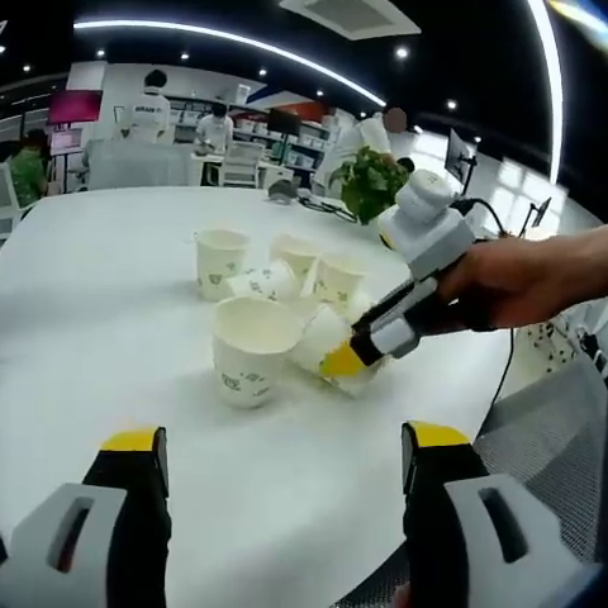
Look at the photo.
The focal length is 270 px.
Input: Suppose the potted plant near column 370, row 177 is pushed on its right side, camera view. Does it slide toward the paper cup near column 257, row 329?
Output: Yes.
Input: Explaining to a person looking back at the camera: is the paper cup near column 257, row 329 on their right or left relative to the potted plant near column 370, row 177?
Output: Right.
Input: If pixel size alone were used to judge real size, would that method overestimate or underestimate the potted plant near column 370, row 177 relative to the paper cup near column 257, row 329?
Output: Underestimate.
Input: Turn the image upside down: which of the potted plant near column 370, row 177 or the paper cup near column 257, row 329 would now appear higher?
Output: The paper cup.
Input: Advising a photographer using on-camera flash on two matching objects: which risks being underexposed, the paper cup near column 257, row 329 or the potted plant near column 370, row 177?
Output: The potted plant.
